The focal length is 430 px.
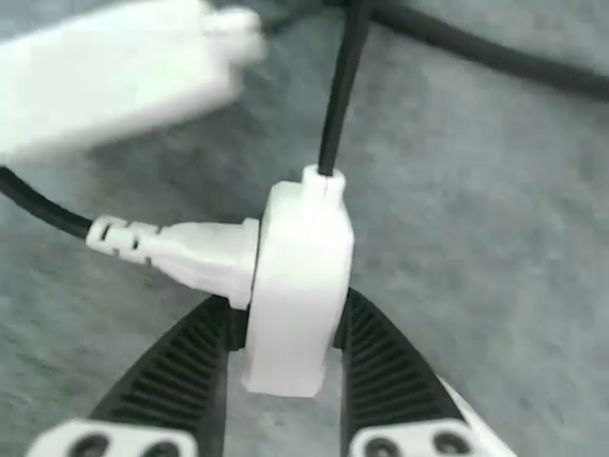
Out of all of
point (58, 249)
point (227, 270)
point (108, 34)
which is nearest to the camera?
point (108, 34)

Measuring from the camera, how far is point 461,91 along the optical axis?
4.10 inches

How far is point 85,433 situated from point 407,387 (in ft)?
0.19

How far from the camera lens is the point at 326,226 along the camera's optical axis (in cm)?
9.4

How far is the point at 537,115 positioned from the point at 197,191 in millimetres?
88

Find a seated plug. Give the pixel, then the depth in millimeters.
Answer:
(186, 252), 94 millimeters

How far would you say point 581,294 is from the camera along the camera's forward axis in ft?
0.41

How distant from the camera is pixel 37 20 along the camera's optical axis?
98 millimetres

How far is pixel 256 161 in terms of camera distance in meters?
0.11

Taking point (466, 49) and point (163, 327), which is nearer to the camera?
point (466, 49)

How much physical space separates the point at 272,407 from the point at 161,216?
0.07 meters

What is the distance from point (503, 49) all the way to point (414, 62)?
0.067 feet

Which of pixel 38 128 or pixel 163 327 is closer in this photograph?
pixel 38 128

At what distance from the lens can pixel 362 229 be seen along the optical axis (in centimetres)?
11.8

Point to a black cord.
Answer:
[335,105]

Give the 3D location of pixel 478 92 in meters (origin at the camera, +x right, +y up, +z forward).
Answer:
(0.040, 0.033, 0.104)

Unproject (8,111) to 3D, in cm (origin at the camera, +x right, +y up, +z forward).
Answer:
(-5.3, 2.0, 7.5)

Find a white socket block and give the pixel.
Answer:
(297, 276)

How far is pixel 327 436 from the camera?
14.6cm

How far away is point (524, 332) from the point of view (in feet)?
0.43
